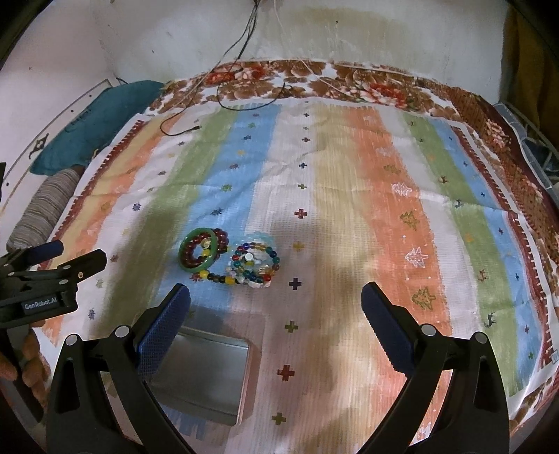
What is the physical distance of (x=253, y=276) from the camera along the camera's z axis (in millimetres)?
273

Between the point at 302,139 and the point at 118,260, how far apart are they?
1.514 feet

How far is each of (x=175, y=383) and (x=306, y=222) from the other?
0.297m

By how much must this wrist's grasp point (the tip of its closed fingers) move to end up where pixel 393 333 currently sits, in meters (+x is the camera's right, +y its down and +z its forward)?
(0.046, 0.007, -0.057)

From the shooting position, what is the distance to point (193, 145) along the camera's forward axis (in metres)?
0.492

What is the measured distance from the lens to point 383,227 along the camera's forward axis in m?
0.311

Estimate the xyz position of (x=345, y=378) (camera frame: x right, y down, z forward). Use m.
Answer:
(0.075, 0.170, 0.191)

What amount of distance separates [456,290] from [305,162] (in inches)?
14.04

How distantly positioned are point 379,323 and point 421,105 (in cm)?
82.4

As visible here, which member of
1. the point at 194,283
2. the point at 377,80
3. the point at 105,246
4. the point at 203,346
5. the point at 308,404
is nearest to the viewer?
the point at 308,404

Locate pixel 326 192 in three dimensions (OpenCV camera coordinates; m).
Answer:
(0.081, -0.060, 0.356)

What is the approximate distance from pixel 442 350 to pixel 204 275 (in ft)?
0.954

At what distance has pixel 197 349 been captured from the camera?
22.5 centimetres

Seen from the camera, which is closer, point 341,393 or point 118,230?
point 341,393

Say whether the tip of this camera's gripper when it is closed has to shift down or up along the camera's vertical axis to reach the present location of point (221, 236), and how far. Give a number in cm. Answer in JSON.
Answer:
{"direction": "up", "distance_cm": 2.4}

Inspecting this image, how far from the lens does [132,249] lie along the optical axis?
12.49 inches

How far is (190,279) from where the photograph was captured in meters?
0.287

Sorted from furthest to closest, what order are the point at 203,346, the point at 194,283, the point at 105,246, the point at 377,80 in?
the point at 377,80, the point at 105,246, the point at 194,283, the point at 203,346

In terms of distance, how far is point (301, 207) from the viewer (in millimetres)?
343

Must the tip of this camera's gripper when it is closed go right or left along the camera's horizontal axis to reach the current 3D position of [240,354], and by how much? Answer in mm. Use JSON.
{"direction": "left", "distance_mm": 47}

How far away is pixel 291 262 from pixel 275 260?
0.023 metres

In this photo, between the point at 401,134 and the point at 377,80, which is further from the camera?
the point at 377,80

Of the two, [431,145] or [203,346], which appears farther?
[431,145]

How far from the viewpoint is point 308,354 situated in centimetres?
21.5

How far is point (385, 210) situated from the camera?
32.8cm

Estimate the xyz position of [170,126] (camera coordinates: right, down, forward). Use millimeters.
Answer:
(-354, -333, 579)

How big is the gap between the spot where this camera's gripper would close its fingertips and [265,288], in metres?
0.150
